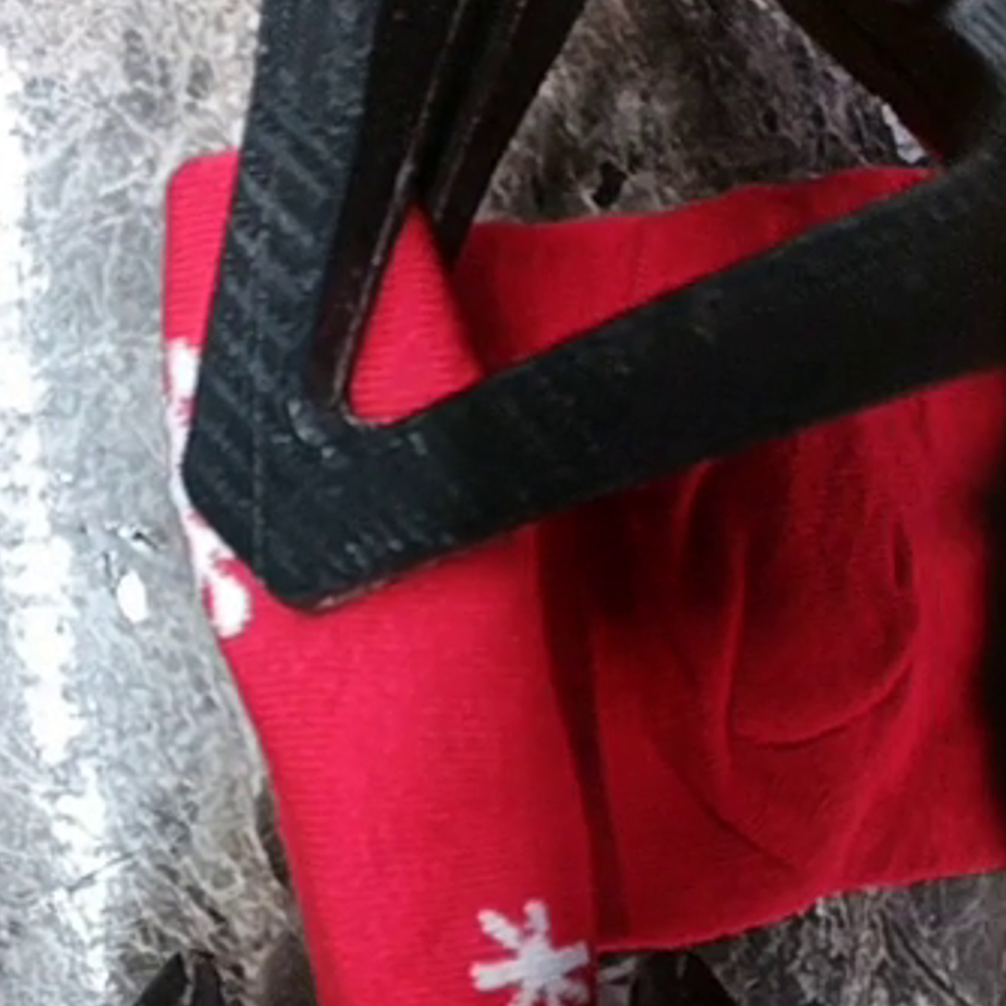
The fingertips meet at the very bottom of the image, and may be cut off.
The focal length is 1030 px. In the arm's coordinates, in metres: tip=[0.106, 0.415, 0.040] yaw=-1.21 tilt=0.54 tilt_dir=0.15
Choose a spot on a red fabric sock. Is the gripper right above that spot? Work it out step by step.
Red fabric sock: at (673, 715)
Where the gripper would land: (438, 1002)
Offset right in the image: about 0.025 m
Offset up in the image: about 0.021 m
Image right, in the arm's axes = (cos(yaw), sin(yaw)) = (cos(-1.21), sin(-1.21)) = (0.353, -0.936)
Image up, in the arm's axes = (-sin(yaw), cos(yaw)) = (0.936, 0.353)
Move = offset right * image right + offset up * image up = 0.025 * (0.353, -0.936) + 0.021 * (0.936, 0.353) = (0.028, -0.016) m
New position = tip + move = (0.106, 0.415) + (0.028, -0.016) = (0.134, 0.399) m
Distance to move = sqrt(0.028^2 + (-0.016)^2) = 0.032 m
Lined up (within 0.02 m)? 0.032 >= 0.02, so no
